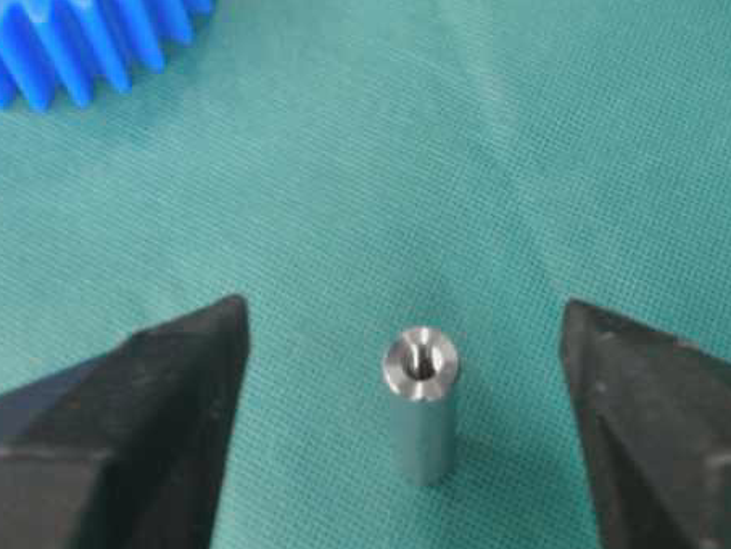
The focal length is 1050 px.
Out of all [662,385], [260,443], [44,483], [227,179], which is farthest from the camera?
[227,179]

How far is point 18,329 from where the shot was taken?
8.61 inches

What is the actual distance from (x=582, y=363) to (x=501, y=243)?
73 mm

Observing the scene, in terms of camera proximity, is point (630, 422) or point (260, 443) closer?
point (630, 422)

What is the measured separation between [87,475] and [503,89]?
0.167 metres

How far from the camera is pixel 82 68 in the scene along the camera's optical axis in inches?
9.28

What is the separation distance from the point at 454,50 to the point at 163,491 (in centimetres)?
15.6

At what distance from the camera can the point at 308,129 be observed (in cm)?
23.8

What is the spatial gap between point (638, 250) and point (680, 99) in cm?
4.1

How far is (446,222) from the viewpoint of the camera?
22.5 cm

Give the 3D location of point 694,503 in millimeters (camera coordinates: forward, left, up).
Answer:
(105, -34, -23)

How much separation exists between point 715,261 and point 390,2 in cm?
9.9

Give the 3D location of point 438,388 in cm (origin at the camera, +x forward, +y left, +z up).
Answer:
(15.9, -1.1, -1.7)

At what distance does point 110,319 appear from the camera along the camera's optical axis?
21.9cm

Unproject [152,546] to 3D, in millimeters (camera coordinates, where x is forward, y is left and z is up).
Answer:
(113, 23, -29)

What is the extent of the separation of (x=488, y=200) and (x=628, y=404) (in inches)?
4.11

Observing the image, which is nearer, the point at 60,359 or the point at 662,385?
the point at 662,385

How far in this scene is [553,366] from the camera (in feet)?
0.686

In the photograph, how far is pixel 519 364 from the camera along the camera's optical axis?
210 mm

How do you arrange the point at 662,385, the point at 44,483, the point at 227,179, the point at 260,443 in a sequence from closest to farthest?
the point at 44,483, the point at 662,385, the point at 260,443, the point at 227,179

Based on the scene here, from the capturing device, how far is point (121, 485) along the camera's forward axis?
102 millimetres

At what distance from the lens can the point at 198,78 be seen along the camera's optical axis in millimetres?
246

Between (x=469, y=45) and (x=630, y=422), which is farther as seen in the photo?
(x=469, y=45)
